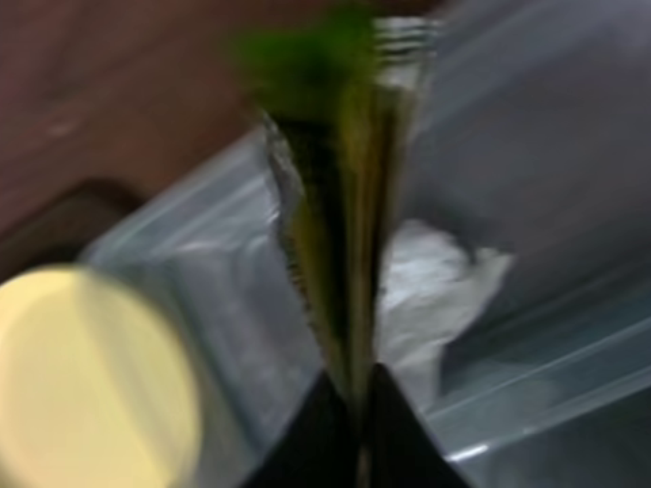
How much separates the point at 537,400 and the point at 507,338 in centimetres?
3.7

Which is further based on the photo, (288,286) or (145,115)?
(145,115)

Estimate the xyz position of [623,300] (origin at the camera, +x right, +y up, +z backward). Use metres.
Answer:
(0.154, -0.029, -0.219)

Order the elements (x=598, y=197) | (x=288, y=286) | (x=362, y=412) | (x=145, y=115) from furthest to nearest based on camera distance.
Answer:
(x=145, y=115)
(x=288, y=286)
(x=598, y=197)
(x=362, y=412)

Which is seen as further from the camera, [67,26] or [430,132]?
[67,26]

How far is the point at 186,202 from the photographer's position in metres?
0.280

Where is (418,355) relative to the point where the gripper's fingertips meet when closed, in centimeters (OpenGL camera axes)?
(4.8, -2.8, -15.0)

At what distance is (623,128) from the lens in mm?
213

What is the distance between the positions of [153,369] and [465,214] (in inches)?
8.48

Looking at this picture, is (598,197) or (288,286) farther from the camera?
(288,286)

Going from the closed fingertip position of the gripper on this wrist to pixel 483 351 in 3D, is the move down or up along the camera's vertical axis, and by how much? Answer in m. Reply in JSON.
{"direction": "down", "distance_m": 0.025}

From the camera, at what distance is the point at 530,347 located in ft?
0.758

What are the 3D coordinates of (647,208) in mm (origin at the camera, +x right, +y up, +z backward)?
(163, 18, -213)

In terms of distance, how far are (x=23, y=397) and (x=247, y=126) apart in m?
0.246

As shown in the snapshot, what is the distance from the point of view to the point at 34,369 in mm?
311

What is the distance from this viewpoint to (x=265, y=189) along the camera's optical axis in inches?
10.45

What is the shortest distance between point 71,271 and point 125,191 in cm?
6.0

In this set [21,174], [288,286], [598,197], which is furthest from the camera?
[21,174]

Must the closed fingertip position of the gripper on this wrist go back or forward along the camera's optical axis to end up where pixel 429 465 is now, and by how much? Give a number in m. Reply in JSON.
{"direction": "back", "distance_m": 0.039}

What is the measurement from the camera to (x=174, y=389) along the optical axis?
283 mm

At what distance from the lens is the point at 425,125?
24.0 centimetres

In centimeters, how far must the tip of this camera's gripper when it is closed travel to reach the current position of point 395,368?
16.2

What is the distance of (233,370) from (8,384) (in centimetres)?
17.2

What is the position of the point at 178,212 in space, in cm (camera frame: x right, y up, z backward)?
(-9.2, 2.0, -28.1)

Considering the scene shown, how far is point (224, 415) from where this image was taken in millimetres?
280

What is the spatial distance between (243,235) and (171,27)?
140 mm

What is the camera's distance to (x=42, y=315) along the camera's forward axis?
306mm
